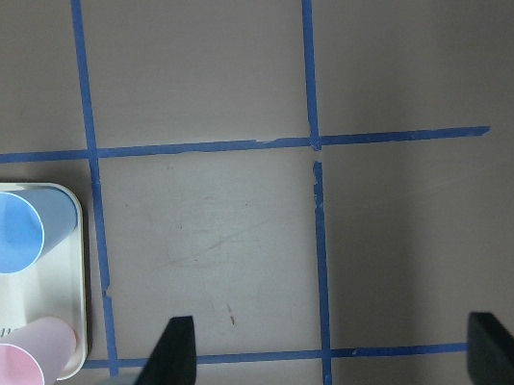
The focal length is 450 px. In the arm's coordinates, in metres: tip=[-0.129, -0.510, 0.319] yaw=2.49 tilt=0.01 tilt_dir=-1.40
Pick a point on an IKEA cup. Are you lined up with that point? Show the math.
IKEA cup: at (27, 221)
Going straight down, the gripper lands at: (309, 187)
Gap right in the picture ≈ -0.300 m
Gap up in the picture ≈ -0.032 m
Picture right, in the arm's axes = (cos(yaw), sin(yaw)) = (cos(2.49), sin(2.49)) = (-0.795, 0.606)
Picture up, in the arm's axes = (-sin(yaw), cos(yaw)) = (-0.606, -0.795)
Move = gap right × picture right + gap up × picture up = -0.300 × (-0.795, 0.606) + (-0.032) × (-0.606, -0.795) = (0.258, -0.156) m
Goal = tip + move = (-0.129, -0.510) + (0.258, -0.156) = (0.129, -0.666) m
Length of the move = √(0.258² + (-0.156)²) = 0.301 m
Lined up (within 0.02 m)? 0.301 ≥ 0.02, so no
